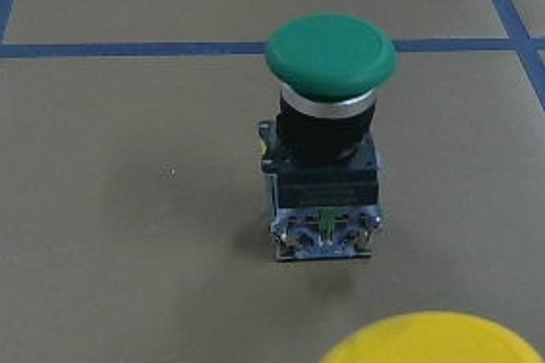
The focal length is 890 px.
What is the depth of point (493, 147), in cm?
35.5
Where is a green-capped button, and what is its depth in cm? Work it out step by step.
Pixel: (329, 56)
Endpoints: (267, 57), (395, 57)
Span in the image = 395 - 267 = 128 px
Physical span ~ 3.7 cm
Distance from the camera = focal length * physical span / span in the image = 890 * 3.7 / 128 = 25.7 cm
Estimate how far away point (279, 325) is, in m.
0.281
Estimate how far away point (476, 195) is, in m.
0.333
